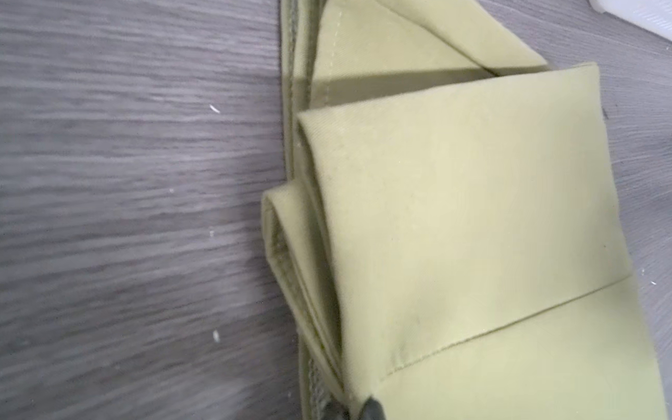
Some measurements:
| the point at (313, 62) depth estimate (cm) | 12.1 |
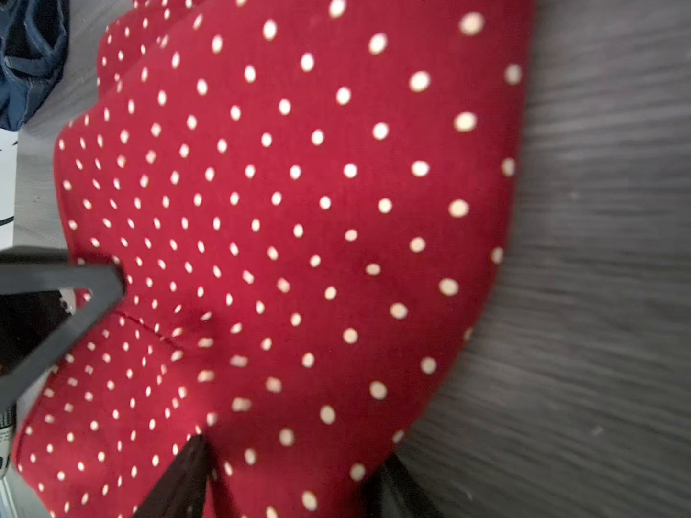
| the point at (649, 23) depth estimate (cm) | 7.4 |
